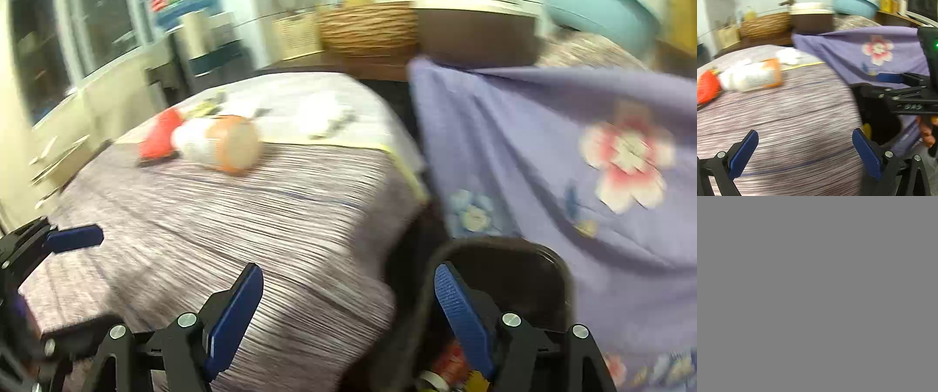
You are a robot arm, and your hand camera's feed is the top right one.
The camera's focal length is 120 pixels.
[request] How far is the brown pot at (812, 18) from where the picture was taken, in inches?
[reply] approx. 18.9 in
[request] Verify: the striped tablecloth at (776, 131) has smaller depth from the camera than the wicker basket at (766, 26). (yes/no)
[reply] yes
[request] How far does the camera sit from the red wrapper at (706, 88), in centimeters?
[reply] approx. 18.1 cm
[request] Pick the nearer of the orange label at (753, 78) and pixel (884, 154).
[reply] pixel (884, 154)
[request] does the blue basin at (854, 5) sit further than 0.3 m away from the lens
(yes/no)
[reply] yes
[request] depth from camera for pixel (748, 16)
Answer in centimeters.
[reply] approx. 69.0 cm
